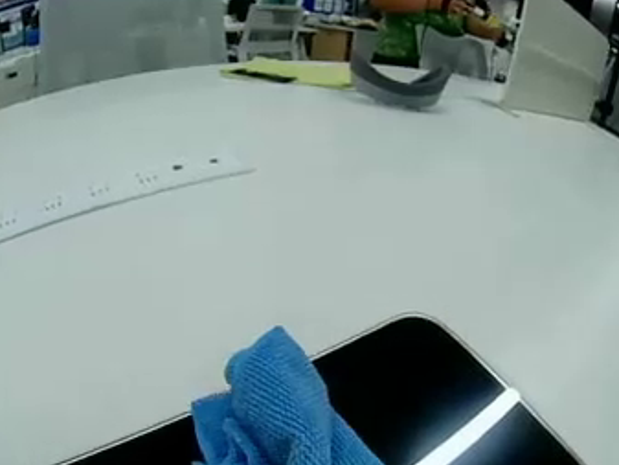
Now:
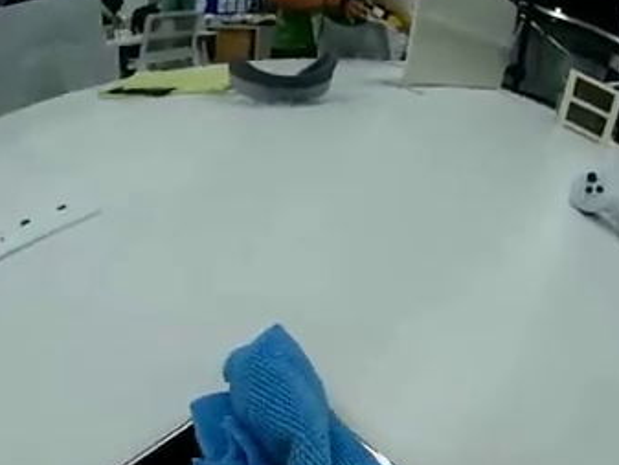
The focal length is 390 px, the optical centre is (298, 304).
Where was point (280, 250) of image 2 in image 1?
[409, 229]
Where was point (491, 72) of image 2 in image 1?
[581, 104]
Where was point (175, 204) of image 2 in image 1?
[314, 178]
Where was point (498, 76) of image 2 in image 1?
[588, 109]
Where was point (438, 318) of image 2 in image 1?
[533, 303]
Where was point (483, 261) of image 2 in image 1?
[569, 268]
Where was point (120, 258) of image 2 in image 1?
[270, 212]
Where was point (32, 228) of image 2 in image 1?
[176, 176]
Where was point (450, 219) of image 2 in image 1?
[544, 230]
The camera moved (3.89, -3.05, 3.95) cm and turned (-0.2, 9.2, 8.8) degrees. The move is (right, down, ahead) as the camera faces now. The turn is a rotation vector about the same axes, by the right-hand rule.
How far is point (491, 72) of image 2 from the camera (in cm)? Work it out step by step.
Same point in image 1: (581, 104)
Lens distortion: too large to triangulate
Depth ≈ 102.8 cm
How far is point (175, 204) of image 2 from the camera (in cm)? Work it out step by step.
Same point in image 1: (314, 178)
Lens distortion: too large to triangulate
Depth ≈ 27.6 cm
